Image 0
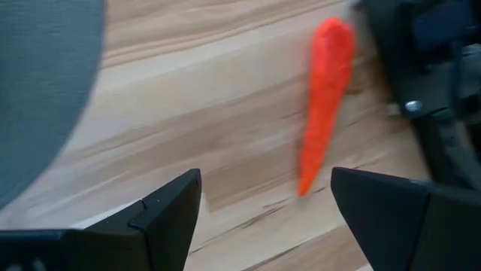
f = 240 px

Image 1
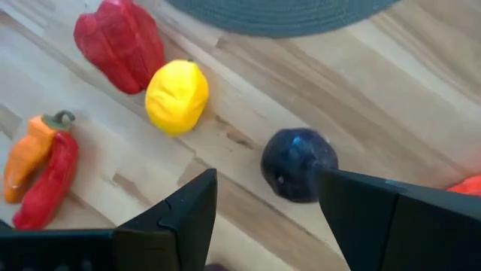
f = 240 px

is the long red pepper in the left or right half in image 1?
Left
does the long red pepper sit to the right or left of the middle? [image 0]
Right
